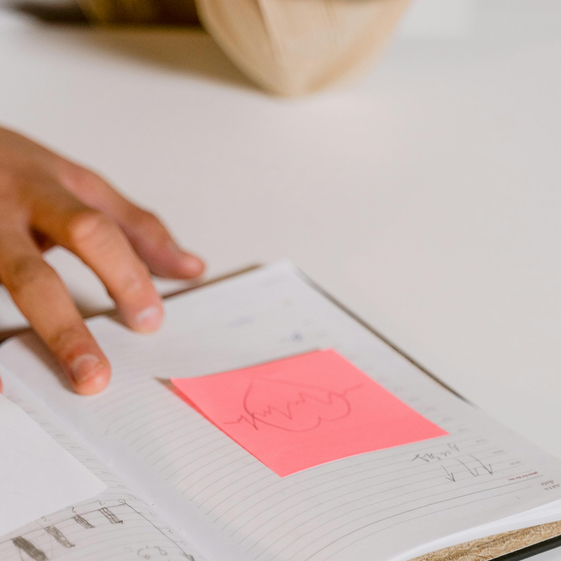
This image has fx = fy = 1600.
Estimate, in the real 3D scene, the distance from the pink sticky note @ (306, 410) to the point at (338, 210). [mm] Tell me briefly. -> Looks like 169 mm.
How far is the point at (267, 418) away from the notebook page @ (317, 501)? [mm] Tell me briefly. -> Looks like 48 mm.
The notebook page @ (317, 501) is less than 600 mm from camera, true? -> yes
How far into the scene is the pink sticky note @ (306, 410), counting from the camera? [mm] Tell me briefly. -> Estimated at 496 mm.
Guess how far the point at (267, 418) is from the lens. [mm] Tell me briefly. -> Estimated at 491 mm.
